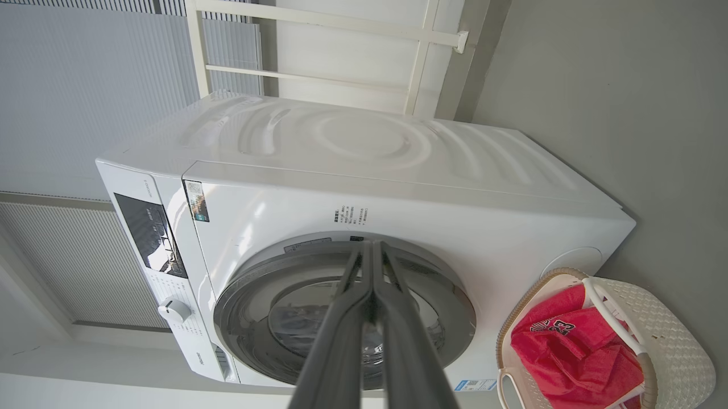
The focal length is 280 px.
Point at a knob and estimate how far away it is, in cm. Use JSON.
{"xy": [173, 310], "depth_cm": 51.0}
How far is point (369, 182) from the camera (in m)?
0.402
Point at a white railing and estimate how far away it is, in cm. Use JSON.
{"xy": [423, 33], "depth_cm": 101.9}
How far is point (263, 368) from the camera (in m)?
0.562
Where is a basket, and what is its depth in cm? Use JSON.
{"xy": [663, 353], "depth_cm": 28.0}
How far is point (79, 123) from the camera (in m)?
1.151
